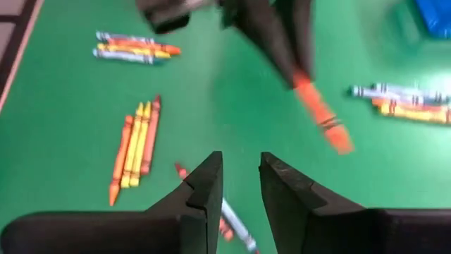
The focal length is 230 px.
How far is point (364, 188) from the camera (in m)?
0.228
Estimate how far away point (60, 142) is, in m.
0.249
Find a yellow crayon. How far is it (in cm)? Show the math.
Location: (137, 123)
Edge pixels: (124, 188), (140, 102)
Size in the image = √((140 − 124)² + (188 − 102)²) = 87 px
True size ≈ 9.6 cm
Depth = focal length × true size / size in the image = 230 × 9.6 / 87 = 25.4 cm
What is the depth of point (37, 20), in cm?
31.6
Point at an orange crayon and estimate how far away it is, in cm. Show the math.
Location: (115, 188)
Edge pixels: (111, 205), (129, 115)
Size in the image = √((129 − 111)² + (205 − 115)²) = 92 px
True size ≈ 9.4 cm
Depth = focal length × true size / size in the image = 230 × 9.4 / 92 = 23.5 cm
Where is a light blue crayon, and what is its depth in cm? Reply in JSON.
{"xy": [237, 225], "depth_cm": 21.1}
